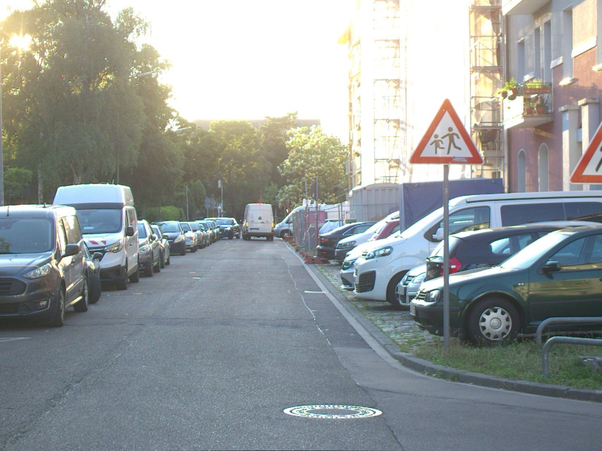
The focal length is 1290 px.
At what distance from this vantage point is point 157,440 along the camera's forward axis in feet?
29.4

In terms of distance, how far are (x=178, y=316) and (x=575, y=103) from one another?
62.3 ft

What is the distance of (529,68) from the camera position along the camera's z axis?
4274cm

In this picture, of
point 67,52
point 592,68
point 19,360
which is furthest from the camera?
point 67,52

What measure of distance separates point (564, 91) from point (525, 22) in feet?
22.3

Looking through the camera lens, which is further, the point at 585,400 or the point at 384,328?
the point at 384,328

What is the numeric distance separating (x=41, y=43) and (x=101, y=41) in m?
3.58

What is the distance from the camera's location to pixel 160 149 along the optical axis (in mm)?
76707

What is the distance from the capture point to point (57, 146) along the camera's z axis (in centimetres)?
6281

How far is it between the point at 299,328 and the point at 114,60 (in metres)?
44.4

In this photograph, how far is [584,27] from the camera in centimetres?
3584

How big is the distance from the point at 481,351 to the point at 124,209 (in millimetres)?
16284

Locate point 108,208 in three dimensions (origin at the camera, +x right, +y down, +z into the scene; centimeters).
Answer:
(-441, -38, 2947)

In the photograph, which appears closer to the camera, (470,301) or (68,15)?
(470,301)

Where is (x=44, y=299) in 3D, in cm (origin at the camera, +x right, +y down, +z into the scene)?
(-356, 103, 1783)

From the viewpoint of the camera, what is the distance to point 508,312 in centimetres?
1512

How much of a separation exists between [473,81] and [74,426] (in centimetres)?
3672

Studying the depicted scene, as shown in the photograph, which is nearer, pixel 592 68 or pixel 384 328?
pixel 384 328

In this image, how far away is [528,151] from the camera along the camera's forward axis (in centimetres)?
4277

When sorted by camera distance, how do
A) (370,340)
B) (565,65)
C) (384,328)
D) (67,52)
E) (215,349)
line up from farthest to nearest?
1. (67,52)
2. (565,65)
3. (384,328)
4. (370,340)
5. (215,349)

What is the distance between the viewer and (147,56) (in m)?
64.3

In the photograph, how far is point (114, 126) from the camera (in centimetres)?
6278

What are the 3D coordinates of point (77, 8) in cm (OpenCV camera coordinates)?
(-1093, -1055, 6281)
